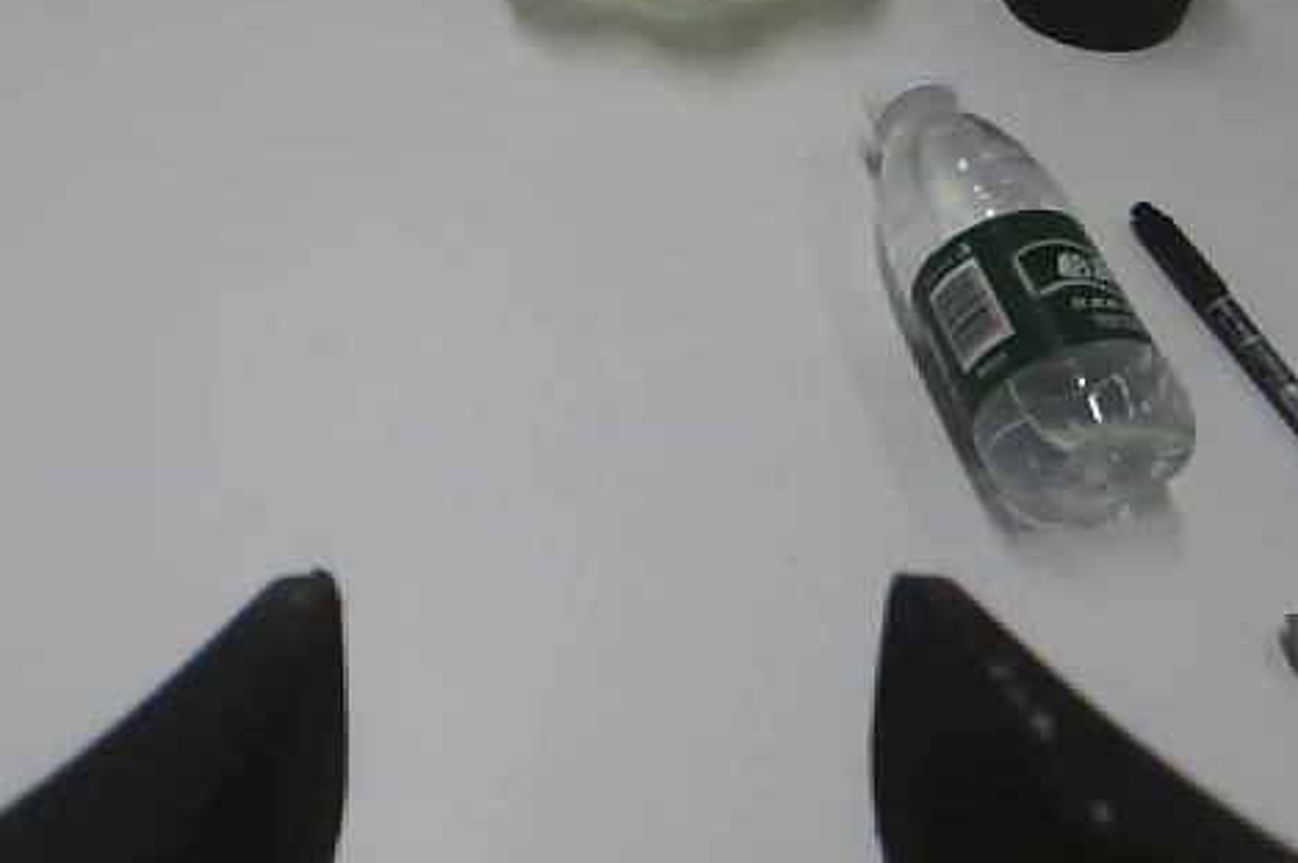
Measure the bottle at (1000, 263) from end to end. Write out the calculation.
True size ≈ 16.4 cm
Edge pixels: (908, 81), (1123, 505)
Size in the image = √((1123 − 908)² + (505 − 81)²) = 475 px
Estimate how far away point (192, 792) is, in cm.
8.3
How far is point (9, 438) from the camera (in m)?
0.423
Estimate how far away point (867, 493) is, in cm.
41.9
